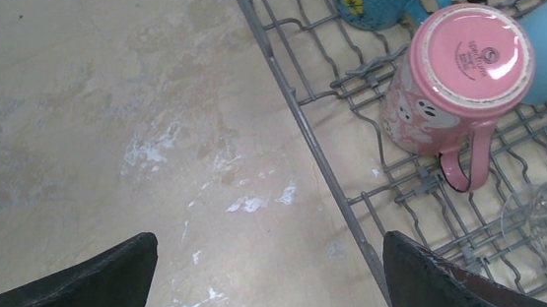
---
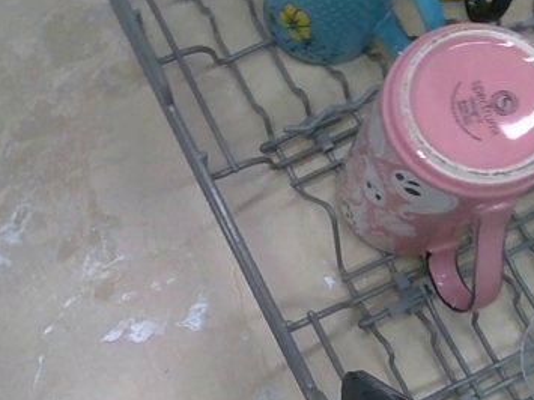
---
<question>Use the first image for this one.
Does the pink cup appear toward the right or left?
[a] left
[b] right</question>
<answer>[b] right</answer>
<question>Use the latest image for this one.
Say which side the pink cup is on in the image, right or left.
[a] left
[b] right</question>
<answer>[b] right</answer>
